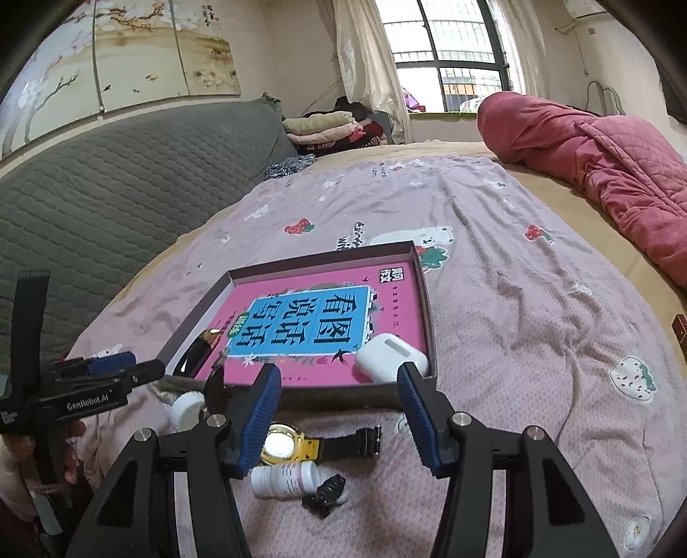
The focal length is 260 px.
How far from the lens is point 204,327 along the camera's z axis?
341mm

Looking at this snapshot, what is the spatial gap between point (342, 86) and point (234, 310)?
2.83 m

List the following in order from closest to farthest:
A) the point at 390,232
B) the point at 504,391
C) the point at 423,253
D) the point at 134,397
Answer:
the point at 504,391 → the point at 134,397 → the point at 423,253 → the point at 390,232

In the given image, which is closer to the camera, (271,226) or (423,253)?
(423,253)

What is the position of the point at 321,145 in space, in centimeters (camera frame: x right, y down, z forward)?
(-14.4, -113.5, 168.7)

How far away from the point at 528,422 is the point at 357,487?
136mm

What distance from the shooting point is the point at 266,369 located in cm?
11.2

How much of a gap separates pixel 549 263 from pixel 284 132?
6.140 feet

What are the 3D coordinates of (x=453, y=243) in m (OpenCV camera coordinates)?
(0.178, -0.091, 0.384)

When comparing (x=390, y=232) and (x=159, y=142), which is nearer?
(x=390, y=232)

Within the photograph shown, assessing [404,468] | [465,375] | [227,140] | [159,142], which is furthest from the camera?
[227,140]

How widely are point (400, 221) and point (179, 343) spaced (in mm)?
435

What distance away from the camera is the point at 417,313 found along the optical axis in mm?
266

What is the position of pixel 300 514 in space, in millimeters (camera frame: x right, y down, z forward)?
(-28, 151, 140)

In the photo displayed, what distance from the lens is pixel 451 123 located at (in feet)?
7.09

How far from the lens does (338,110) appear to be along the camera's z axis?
2.13m

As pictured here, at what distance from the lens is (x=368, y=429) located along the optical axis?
0.16 meters

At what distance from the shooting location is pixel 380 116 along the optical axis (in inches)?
82.07

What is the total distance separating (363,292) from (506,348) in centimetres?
17.9

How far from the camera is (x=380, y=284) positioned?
329 mm

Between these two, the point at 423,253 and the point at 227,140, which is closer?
the point at 423,253

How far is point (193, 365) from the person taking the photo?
26.5cm

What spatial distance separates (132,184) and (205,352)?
2.540 ft
